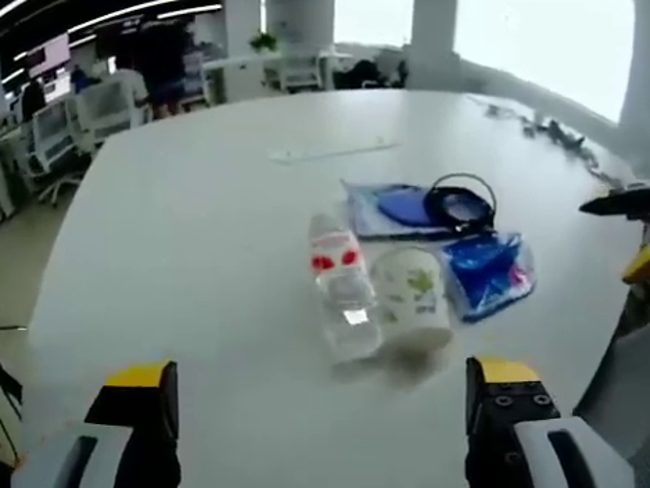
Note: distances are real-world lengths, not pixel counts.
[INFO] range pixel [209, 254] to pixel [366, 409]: 25.1cm
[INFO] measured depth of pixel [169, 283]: 30.3cm
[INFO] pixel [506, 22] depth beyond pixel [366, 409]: 139.8cm
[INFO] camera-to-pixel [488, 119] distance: 94.2cm
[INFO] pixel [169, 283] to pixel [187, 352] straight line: 9.9cm
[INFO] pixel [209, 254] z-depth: 34.3cm
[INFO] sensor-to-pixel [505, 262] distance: 31.4cm
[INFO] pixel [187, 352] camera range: 23.9cm
